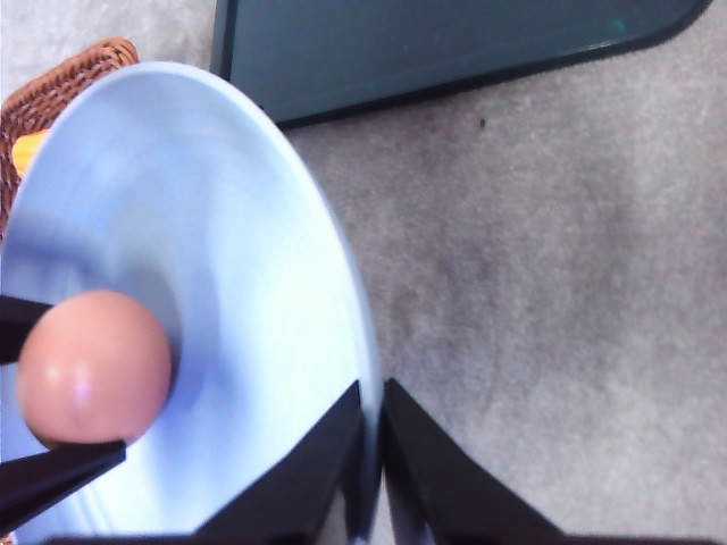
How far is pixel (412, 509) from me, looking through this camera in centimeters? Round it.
Pixel (412, 509) is at a depth of 8 centimeters.
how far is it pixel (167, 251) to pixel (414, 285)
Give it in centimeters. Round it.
The actual distance between pixel (167, 251) and pixel (414, 285) is close to 10 centimeters.
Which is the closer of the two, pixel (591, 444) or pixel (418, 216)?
The nearer to the camera, of pixel (591, 444) and pixel (418, 216), is pixel (591, 444).
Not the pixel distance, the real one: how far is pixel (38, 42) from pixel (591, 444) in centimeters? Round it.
As the crow flies, pixel (38, 42) to pixel (591, 444) is 62 centimeters.
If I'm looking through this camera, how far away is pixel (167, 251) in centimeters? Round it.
Measured from the camera, pixel (167, 251) is 18 centimeters away.
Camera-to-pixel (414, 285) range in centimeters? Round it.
The camera's distance to pixel (414, 285) comes out to 23 centimeters.
